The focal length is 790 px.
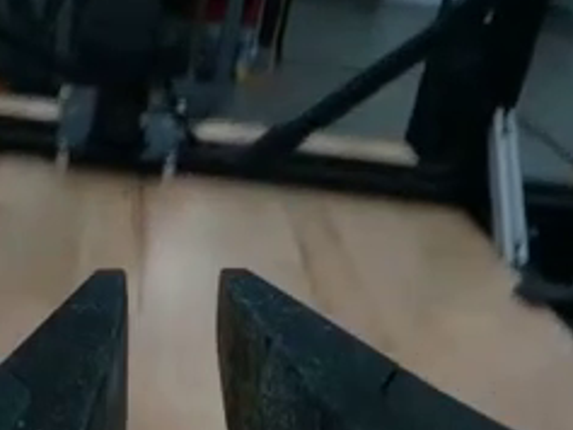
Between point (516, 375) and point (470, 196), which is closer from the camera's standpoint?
point (516, 375)

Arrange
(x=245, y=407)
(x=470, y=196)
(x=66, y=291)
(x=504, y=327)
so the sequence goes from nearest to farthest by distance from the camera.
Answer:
1. (x=245, y=407)
2. (x=66, y=291)
3. (x=504, y=327)
4. (x=470, y=196)

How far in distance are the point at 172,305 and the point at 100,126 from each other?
28.0cm

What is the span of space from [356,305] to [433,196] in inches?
10.66

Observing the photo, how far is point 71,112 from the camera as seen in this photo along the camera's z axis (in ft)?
2.61

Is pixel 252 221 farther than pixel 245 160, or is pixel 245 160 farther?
pixel 245 160

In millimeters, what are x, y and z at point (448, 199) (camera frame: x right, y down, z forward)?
(163, -18, 876)

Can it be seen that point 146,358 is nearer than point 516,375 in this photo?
Yes

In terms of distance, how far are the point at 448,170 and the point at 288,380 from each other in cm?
82.8

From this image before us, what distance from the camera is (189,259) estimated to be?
64.2cm

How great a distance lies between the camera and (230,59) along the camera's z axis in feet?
11.03

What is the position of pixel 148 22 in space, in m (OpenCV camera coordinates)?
(-0.130, -0.182, 0.725)

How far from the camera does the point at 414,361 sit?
22.91 inches

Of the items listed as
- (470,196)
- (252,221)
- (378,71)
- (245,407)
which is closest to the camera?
(245,407)

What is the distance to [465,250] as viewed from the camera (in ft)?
2.56

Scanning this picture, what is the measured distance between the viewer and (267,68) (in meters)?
3.92

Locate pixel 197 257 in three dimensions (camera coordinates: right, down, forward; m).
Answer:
(-0.075, 0.035, 0.649)

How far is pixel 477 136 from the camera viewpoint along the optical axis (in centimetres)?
84.9

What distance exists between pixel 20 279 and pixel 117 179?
22.6cm

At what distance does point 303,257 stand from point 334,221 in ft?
0.32

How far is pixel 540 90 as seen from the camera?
428.5cm

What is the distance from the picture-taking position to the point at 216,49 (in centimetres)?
335.4

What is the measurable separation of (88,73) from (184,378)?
0.37 metres
